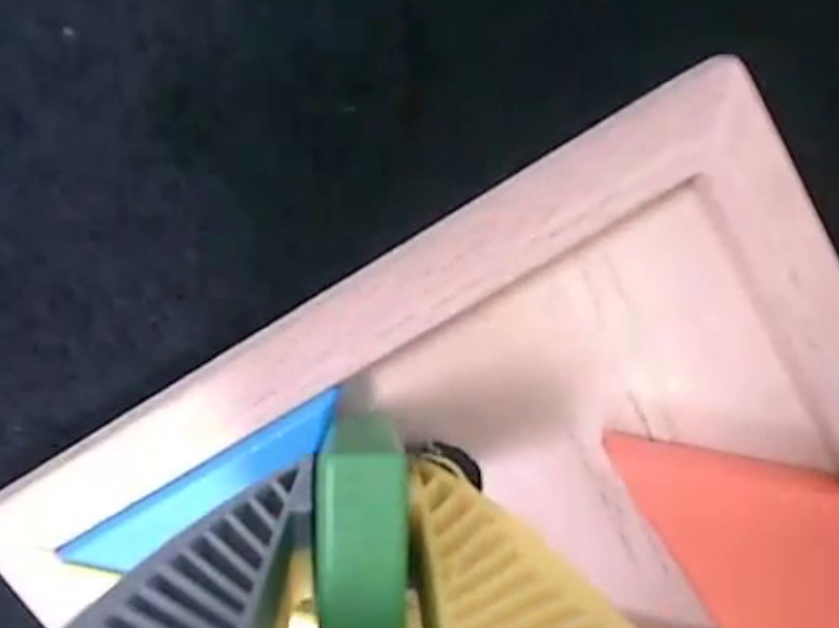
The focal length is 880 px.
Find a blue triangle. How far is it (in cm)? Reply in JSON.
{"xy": [210, 487], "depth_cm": 12.1}
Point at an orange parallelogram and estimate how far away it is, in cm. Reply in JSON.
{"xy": [801, 574], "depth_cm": 12.1}
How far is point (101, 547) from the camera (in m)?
0.124
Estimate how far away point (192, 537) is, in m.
0.104
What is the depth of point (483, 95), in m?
0.104
